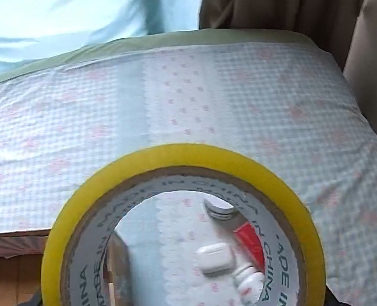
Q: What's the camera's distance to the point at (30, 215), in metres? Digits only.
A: 0.492
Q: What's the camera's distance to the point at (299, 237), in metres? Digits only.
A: 0.085
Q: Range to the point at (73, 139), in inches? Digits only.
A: 23.1
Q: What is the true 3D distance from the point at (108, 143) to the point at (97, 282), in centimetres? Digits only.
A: 49.1
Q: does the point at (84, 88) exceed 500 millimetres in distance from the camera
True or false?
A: true
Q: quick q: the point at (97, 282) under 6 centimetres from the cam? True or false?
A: false
